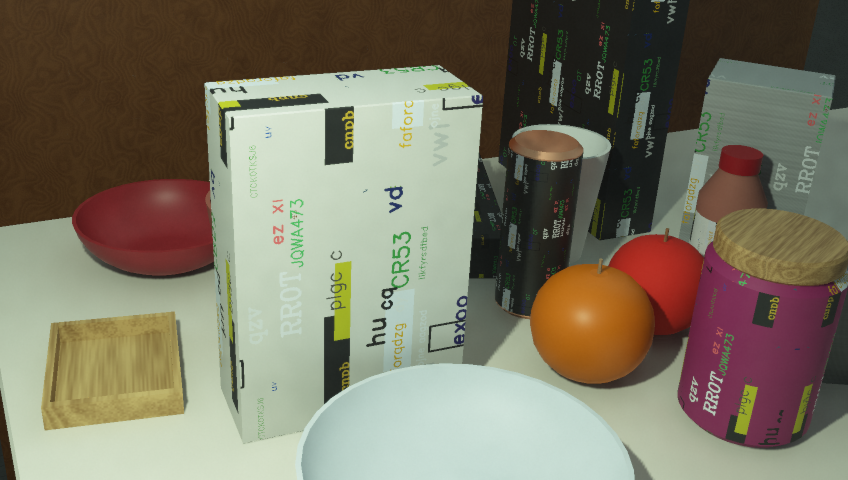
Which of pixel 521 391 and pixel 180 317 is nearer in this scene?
pixel 521 391

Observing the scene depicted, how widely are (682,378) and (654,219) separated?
0.977 ft

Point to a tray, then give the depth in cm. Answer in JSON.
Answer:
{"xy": [112, 371], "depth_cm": 64.1}

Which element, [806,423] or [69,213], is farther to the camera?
[69,213]

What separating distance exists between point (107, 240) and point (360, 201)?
1.083 ft

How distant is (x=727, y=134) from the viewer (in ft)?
2.469

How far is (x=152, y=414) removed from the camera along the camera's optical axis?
604mm

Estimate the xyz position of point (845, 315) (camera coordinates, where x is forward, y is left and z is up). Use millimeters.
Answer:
(650, -280, -50)

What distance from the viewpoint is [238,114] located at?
1.635 feet

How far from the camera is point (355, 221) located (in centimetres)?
54.9

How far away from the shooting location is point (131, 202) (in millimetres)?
823

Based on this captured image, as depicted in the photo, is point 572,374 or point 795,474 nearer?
point 795,474

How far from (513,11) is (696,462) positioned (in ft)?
1.648

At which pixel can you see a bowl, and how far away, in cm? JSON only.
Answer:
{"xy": [148, 226], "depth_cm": 82.3}

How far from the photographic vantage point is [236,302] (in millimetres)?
543

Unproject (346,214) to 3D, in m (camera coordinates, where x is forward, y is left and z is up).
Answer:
(0.545, 0.043, 0.014)

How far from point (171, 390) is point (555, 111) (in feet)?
1.487

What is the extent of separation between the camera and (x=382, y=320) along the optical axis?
58.7cm

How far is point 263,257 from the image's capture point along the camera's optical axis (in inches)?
21.11
